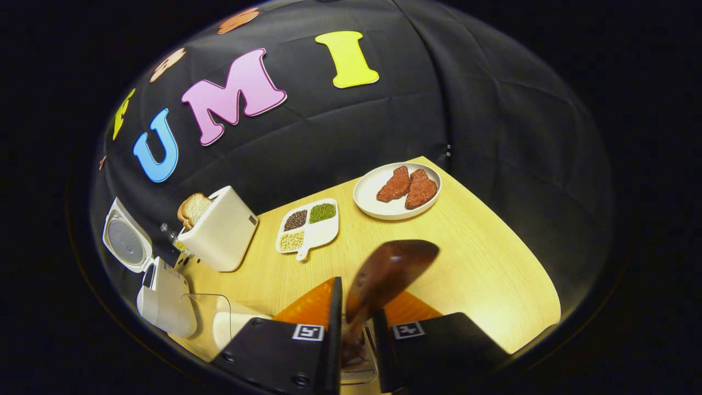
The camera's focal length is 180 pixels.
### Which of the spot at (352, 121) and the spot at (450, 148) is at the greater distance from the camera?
the spot at (450, 148)

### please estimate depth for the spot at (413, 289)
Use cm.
20.6 cm

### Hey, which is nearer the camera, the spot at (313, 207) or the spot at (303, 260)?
the spot at (303, 260)

